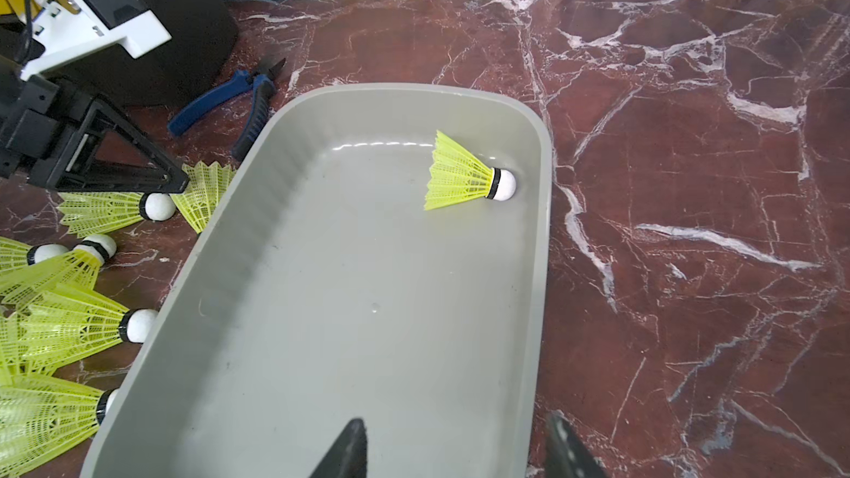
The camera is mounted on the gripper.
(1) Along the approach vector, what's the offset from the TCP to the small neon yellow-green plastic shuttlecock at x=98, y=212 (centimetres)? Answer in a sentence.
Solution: Along the gripper's pointing direction, the small neon yellow-green plastic shuttlecock at x=98, y=212 lies ahead of the fingertips by 25.1 cm.
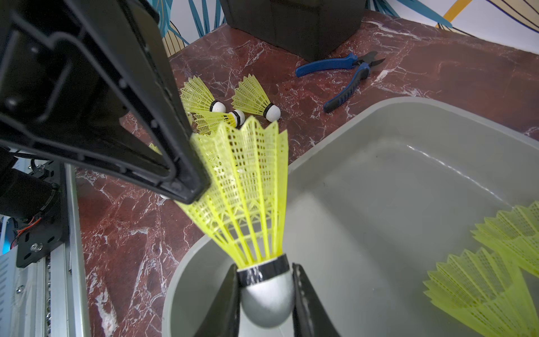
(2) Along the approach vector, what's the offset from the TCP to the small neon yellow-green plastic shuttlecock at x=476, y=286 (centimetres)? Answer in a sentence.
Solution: Along the gripper's pointing direction, the small neon yellow-green plastic shuttlecock at x=476, y=286 lies ahead of the fingertips by 4.3 cm.
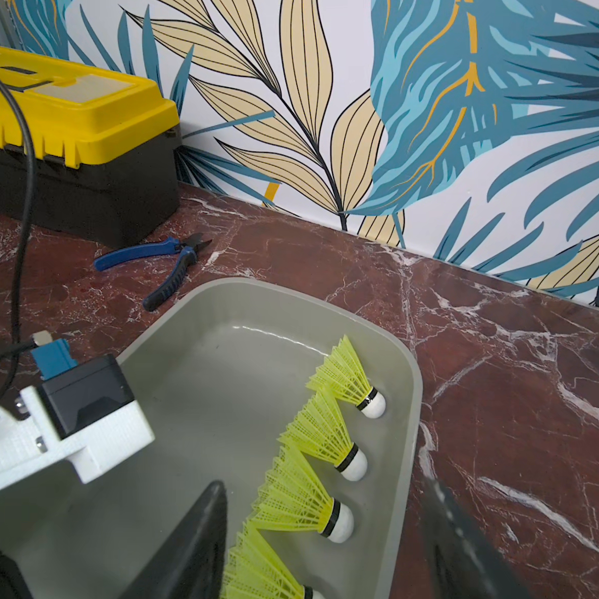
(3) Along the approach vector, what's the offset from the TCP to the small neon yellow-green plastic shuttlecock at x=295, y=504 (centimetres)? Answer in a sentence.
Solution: Along the gripper's pointing direction, the small neon yellow-green plastic shuttlecock at x=295, y=504 lies ahead of the fingertips by 10.5 cm.
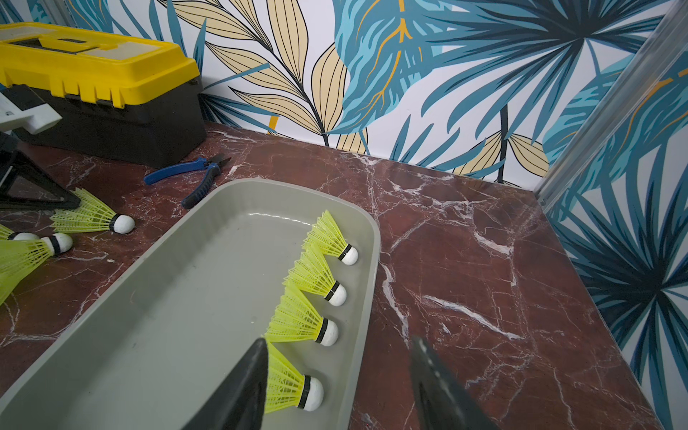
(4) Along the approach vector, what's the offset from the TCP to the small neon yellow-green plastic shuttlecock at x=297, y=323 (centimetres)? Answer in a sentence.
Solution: Along the gripper's pointing direction, the small neon yellow-green plastic shuttlecock at x=297, y=323 lies ahead of the fingertips by 12.1 cm.
